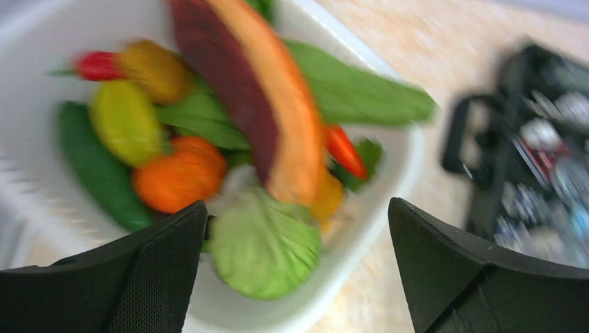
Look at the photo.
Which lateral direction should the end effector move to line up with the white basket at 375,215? Right
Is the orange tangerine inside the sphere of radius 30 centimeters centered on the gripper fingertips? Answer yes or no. Yes
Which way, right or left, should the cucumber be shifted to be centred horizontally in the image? Right
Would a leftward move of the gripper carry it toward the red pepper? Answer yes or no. No
